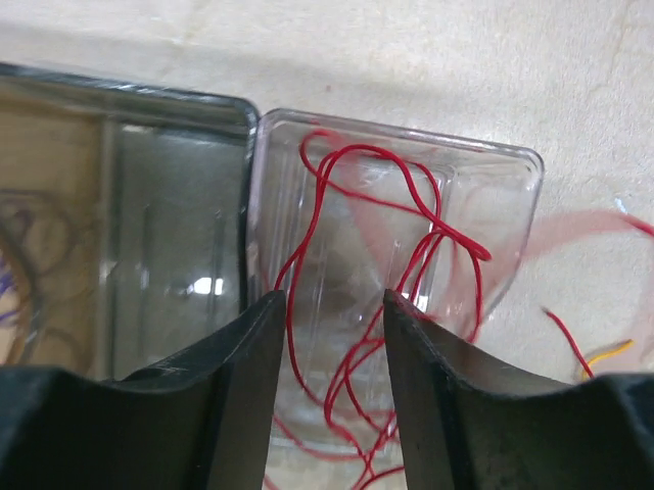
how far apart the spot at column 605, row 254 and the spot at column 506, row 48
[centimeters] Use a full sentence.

The 3D distance between the spot at column 605, row 254 and the spot at column 506, row 48 comes to 10.3 cm.

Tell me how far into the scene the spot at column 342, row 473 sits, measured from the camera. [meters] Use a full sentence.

The spot at column 342, row 473 sits 0.205 m from the camera.

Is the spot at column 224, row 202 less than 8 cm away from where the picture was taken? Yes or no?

No

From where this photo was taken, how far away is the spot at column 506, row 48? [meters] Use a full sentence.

The estimated depth of the spot at column 506, row 48 from the camera is 0.166 m.

